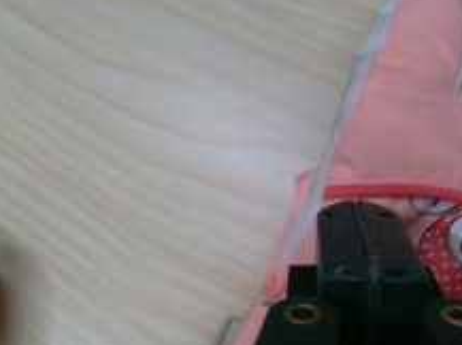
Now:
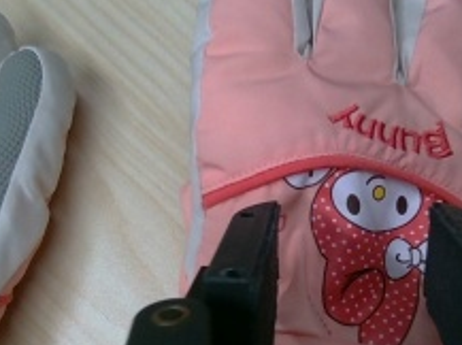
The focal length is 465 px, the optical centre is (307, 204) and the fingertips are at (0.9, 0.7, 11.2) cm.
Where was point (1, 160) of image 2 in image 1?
out of view
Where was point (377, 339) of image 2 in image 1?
out of view
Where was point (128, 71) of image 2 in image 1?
[47, 240]
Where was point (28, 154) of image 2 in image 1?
out of view
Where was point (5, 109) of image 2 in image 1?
out of view
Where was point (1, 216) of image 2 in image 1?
out of view
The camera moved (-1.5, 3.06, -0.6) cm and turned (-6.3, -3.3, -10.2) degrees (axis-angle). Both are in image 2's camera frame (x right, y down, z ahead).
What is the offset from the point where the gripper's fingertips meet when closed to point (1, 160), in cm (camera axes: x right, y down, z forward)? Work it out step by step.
In image 1: out of view, so can't triangulate
Depth by eye: about 15.1 cm
Right of the camera: about -10.1 cm
Down from the camera: about -1.4 cm
Offset = (right, down, depth) - fingertips = (-10.1, -1.4, 15.1) - (0.9, 0.7, 11.2) = (-11.0, -2.1, 3.9) cm
Between the fingers? no
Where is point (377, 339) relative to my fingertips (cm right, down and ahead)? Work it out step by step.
In image 1: out of view, so can't triangulate
Depth by eye: about 10.2 cm
Right of the camera = (x - centre x) * depth / focal length = (377 - 307) * 10.2 / 465 = 1.5 cm
Down from the camera = (y - centre y) * depth / focal length = (339 - 204) * 10.2 / 465 = 3.0 cm
Offset = (right, down, depth) - fingertips = (1.5, 3.0, 10.2) - (0.9, 0.7, 11.2) = (0.6, 2.3, -1.0) cm
Between the fingers? no
